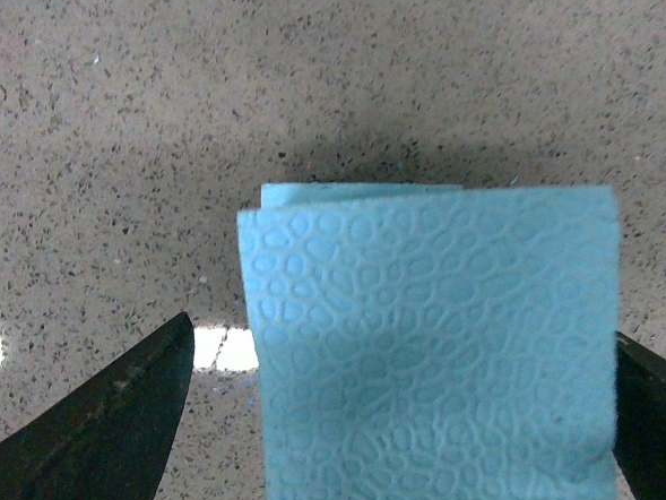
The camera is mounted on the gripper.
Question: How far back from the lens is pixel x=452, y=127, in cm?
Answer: 18.7 cm

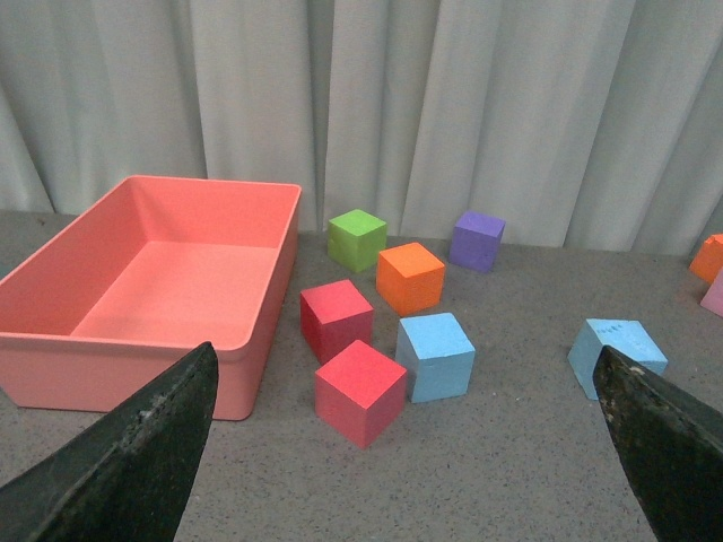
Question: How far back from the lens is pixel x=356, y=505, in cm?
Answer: 36.1 cm

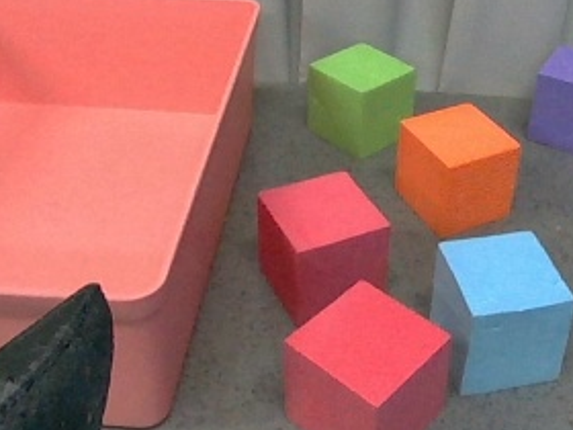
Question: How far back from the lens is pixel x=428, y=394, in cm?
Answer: 41.2 cm

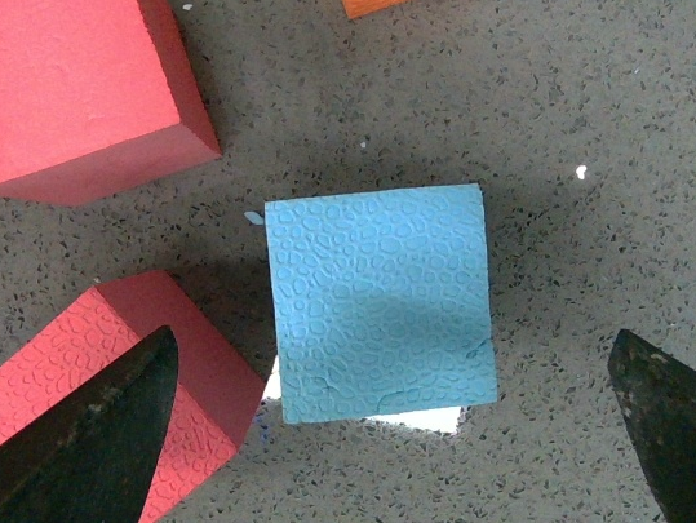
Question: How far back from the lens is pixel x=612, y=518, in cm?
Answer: 20.5 cm

